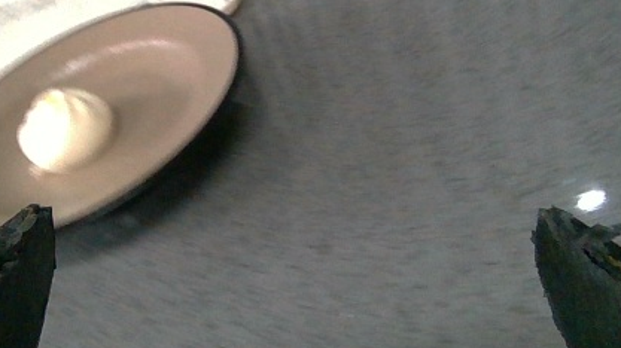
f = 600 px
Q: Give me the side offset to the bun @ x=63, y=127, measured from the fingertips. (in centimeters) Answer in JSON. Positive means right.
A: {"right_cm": -10.7}
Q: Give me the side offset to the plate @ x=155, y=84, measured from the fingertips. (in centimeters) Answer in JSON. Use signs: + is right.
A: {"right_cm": -6.1}
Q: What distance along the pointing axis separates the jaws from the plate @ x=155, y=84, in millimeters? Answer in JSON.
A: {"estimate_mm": 277}
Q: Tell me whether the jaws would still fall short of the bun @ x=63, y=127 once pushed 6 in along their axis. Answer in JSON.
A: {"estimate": true}
